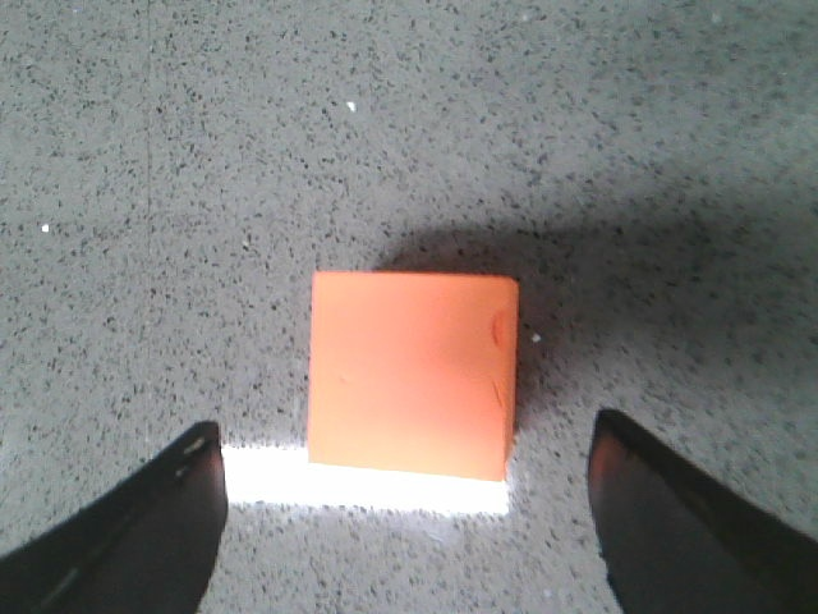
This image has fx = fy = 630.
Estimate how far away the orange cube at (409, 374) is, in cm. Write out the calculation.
Real span ≈ 6.2 cm
Edges: (311, 371), (514, 378)
Span in pixels = √((514 - 311)² + (378 - 371)²) = 203 px
Depth = focal length × real span / span in pixels = 630 × 6.2 / 203 = 19.2 cm
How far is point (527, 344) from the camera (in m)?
0.242
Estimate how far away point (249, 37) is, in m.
0.266
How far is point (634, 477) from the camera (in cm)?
9.7
